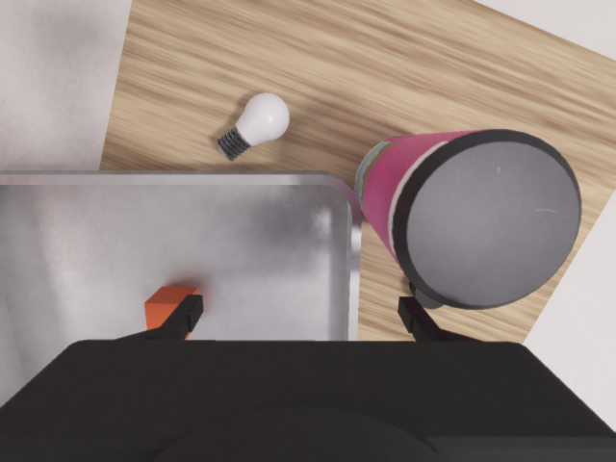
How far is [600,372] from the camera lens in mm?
271

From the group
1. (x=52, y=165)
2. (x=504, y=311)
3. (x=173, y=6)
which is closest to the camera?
(x=173, y=6)

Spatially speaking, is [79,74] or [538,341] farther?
[538,341]

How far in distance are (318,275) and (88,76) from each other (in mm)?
204

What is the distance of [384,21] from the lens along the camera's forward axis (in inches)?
8.19

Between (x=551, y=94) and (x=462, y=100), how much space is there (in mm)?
57

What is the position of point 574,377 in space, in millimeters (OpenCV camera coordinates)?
(215, 119, 273)

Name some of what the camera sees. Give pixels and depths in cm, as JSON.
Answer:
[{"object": "can", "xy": [472, 213], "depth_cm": 11.4}, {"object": "tray", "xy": [172, 240], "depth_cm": 24.3}, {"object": "block", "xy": [165, 304], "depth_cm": 22.7}, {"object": "bulb", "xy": [255, 125], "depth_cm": 20.0}]

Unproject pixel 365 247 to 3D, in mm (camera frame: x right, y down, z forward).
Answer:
(42, 12, 246)

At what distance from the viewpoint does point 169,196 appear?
0.771 feet

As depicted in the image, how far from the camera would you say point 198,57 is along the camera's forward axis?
215mm

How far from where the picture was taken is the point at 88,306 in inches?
10.15

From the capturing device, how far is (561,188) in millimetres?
112

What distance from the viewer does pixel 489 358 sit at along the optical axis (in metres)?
0.09

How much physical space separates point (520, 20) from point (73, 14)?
277mm

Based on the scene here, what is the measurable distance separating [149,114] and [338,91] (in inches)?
4.95

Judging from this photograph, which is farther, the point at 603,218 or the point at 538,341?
the point at 538,341

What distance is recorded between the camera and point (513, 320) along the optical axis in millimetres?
259
